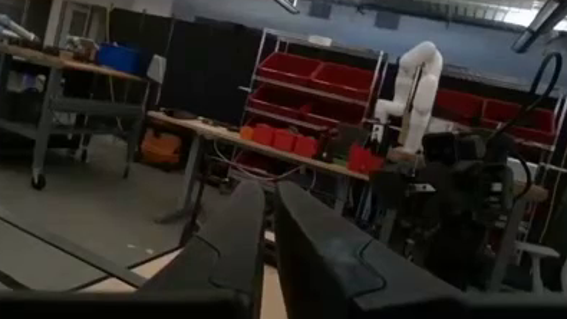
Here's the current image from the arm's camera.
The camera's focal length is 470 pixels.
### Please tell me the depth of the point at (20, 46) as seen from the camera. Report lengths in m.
3.654

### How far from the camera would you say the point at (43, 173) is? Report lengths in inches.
140.1

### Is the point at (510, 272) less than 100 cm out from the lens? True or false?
false

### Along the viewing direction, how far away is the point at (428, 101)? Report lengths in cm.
246.9

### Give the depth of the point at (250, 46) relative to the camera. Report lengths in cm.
405.5

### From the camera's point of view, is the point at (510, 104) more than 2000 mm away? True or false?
true

